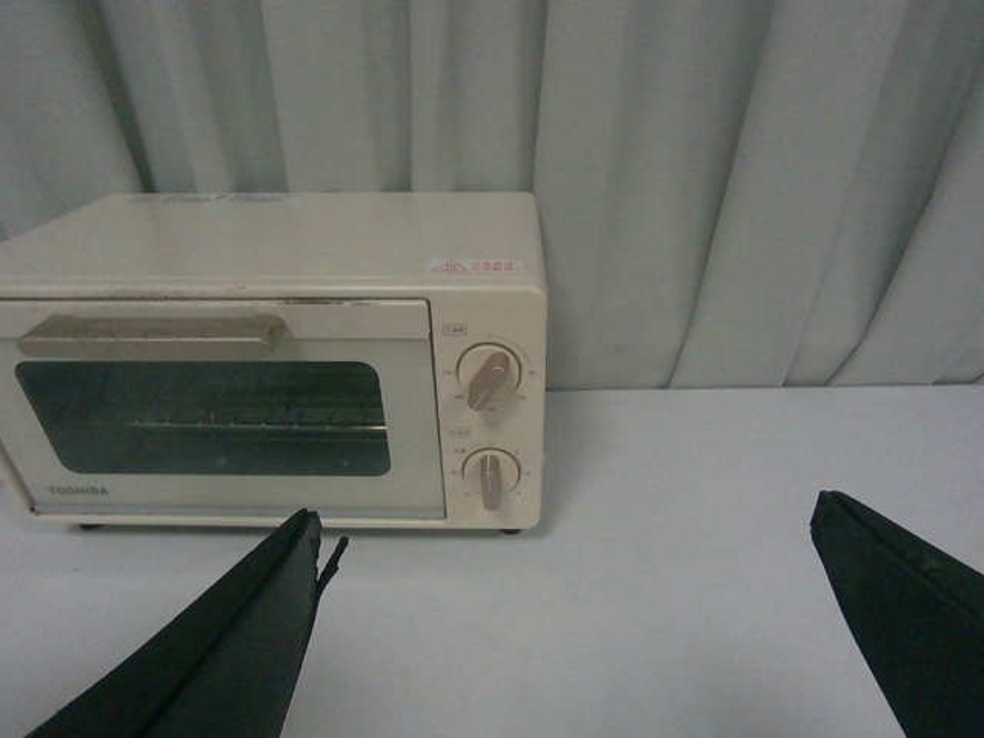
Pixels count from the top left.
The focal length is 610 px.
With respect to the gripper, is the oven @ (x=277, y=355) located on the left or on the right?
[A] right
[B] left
[B] left
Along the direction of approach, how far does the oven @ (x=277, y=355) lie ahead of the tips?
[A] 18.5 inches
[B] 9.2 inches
[B] 9.2 inches
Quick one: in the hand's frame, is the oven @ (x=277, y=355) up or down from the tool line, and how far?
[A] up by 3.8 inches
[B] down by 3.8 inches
[B] down by 3.8 inches
